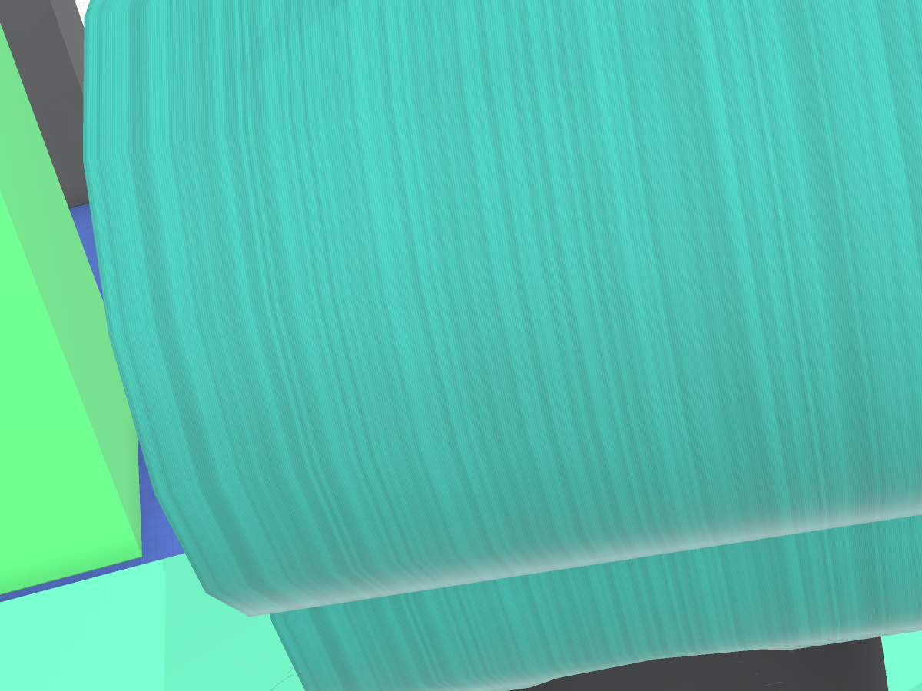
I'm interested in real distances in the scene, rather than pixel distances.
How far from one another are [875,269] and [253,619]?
383mm

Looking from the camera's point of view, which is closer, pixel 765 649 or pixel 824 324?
pixel 824 324

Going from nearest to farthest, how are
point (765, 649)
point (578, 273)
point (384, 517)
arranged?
point (578, 273)
point (384, 517)
point (765, 649)

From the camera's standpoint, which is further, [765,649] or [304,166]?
[765,649]

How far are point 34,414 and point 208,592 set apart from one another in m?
1.70

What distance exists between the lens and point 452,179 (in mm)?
268

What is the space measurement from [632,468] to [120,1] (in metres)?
0.09

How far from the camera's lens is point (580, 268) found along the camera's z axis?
266 millimetres

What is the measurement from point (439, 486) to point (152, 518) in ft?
6.11

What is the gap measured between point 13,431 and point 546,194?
1.75 metres

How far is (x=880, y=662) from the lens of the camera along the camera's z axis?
0.39 metres

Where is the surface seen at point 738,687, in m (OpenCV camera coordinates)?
(0.046, 0.057, 0.360)

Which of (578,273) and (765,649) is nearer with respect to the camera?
(578,273)

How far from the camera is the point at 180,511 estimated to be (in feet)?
0.94

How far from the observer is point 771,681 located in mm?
361

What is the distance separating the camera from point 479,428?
0.904 feet

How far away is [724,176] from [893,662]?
0.32 metres

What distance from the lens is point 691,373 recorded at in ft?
0.89

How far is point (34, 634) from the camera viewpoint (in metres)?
0.64

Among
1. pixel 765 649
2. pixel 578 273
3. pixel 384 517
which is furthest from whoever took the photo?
pixel 765 649

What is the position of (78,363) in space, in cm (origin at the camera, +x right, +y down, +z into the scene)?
(-35.4, 1.7, 199.4)

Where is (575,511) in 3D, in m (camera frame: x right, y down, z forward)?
(0.015, 0.022, 0.288)

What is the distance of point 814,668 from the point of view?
14.48 inches
